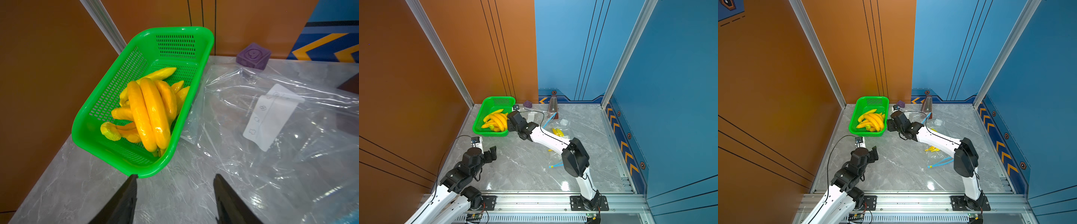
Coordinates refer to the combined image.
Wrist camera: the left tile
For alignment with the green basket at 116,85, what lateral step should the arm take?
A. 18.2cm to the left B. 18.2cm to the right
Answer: A
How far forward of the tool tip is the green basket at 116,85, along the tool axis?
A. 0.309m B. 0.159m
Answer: A
